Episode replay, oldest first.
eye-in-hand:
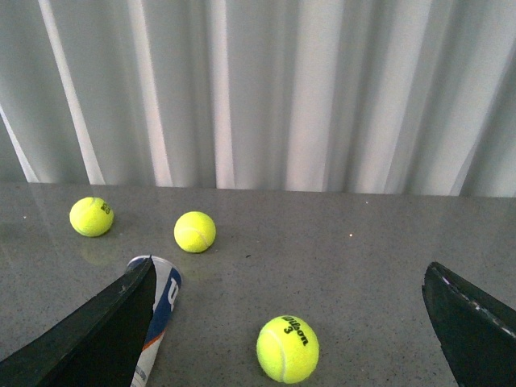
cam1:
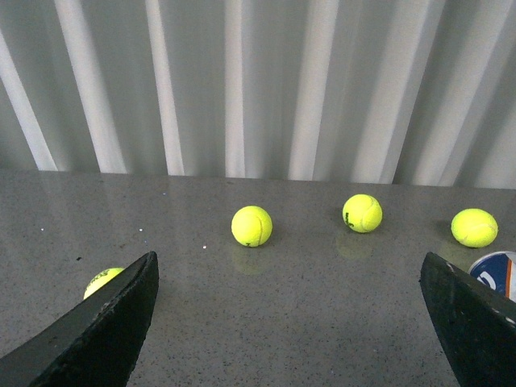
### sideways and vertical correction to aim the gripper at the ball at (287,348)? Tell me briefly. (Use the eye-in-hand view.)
Shift it 0.021 m to the right and 0.226 m down.

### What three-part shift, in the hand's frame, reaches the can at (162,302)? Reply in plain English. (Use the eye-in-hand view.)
To get to the can at (162,302): 0.127 m to the left, 0.242 m down and 0.201 m forward.

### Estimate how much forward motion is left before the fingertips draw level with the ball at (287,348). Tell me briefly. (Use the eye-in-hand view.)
0.128 m ahead.

